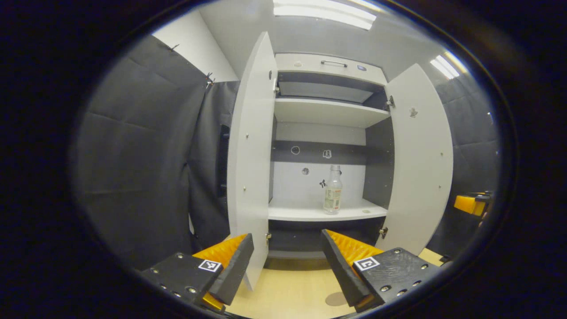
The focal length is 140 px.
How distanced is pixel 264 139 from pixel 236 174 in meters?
0.181

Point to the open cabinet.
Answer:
[325, 110]

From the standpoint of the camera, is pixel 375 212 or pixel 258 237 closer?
pixel 258 237

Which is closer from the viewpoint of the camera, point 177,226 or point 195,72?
point 177,226

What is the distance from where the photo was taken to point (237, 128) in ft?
0.657

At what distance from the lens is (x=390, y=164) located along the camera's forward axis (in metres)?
0.469

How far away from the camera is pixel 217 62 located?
159.9 cm

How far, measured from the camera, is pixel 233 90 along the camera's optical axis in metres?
1.057

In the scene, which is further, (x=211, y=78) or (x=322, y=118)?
(x=211, y=78)

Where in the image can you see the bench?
(292,288)

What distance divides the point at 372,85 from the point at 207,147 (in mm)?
1141

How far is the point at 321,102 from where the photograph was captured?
48.2 cm

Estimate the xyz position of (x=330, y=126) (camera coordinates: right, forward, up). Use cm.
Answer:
(25.9, 72.9, 22.3)

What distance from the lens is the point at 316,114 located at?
1.986ft

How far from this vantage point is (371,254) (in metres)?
0.078

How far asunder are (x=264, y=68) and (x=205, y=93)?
109.4cm

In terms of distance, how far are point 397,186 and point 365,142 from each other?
1.289ft

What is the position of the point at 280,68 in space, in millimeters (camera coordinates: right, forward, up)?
(-13, 484, 454)

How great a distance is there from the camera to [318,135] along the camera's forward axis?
732 millimetres

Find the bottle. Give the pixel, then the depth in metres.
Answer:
(332, 189), 0.492 metres
